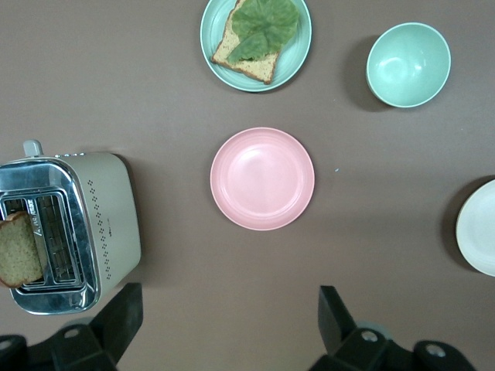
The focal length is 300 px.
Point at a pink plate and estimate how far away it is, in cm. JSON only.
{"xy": [261, 177], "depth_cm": 59.2}
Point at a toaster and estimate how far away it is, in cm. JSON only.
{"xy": [76, 197], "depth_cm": 44.4}
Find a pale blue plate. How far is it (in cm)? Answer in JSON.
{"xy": [292, 56], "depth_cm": 54.5}
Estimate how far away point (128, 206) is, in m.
0.57
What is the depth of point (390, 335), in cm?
62.2
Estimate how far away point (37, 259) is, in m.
0.47
